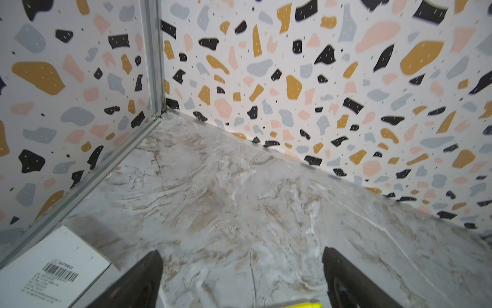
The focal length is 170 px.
| distance from camera to the white barcoded box located at column 53, row 268 (cm) | 21.2 |
| claw alignment to the white barcoded box located at column 53, row 268 (cm; count right and up as positive) | [-23.4, -11.9] |
